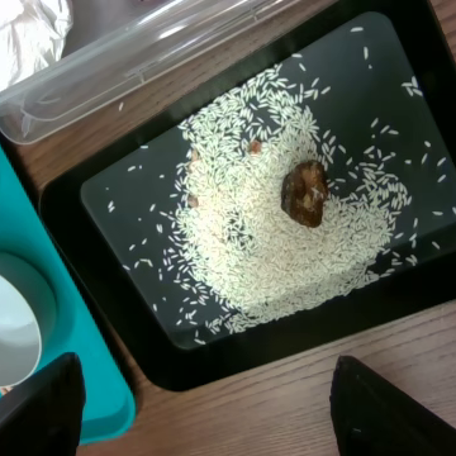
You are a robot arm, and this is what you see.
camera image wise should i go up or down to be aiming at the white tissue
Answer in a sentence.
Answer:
Head up to aim at the white tissue.
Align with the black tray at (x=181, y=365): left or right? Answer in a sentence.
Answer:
It's left for the black tray at (x=181, y=365).
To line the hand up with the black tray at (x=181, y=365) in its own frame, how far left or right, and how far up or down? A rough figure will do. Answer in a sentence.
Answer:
Go 2 cm left and 18 cm down.
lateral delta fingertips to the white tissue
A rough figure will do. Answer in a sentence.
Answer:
I'd say 11 cm left.
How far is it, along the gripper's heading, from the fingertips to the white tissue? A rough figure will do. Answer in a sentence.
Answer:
That'd be 20 cm.
